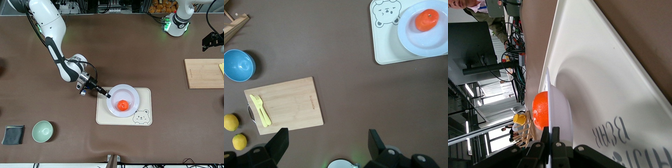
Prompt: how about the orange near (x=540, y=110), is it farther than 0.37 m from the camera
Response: no

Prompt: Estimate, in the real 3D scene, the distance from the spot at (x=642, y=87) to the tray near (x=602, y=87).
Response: 0.056 m

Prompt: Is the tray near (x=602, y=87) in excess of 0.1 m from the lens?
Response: yes

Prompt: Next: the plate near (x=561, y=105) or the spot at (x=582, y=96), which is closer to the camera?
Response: the plate near (x=561, y=105)

